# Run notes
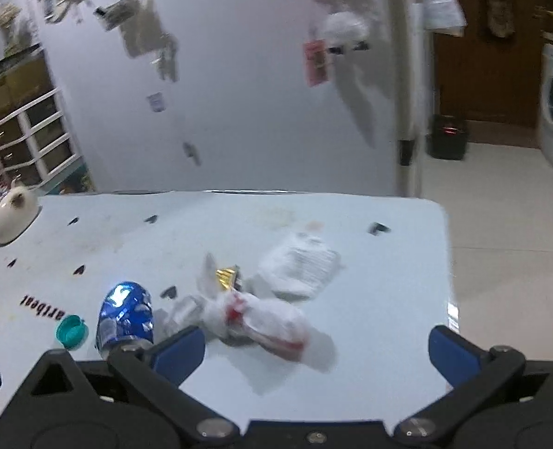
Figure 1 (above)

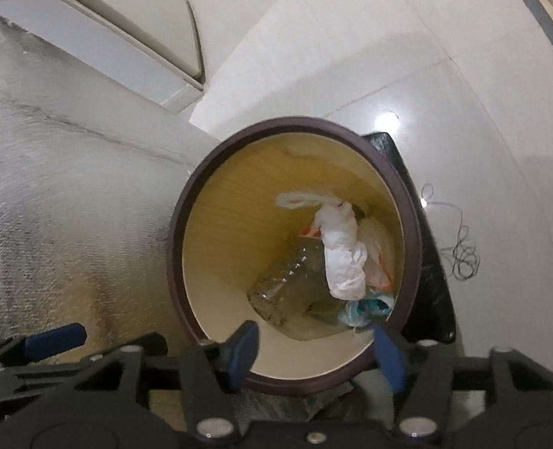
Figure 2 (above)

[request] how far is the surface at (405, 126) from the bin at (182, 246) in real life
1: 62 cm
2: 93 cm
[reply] 1: 62 cm
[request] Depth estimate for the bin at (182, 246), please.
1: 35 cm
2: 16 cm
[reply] 1: 35 cm
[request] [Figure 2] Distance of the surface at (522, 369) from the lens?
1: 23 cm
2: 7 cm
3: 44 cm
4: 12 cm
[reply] 2: 7 cm
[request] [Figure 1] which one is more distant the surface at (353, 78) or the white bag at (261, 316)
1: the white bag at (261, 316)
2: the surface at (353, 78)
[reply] 2: the surface at (353, 78)
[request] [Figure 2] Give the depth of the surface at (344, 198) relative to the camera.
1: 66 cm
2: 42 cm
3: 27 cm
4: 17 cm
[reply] 2: 42 cm
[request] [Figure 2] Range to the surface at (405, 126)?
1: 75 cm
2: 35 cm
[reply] 1: 75 cm
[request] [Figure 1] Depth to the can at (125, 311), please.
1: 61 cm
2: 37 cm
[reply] 2: 37 cm
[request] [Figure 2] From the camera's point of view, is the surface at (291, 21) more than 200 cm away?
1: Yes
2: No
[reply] 2: No
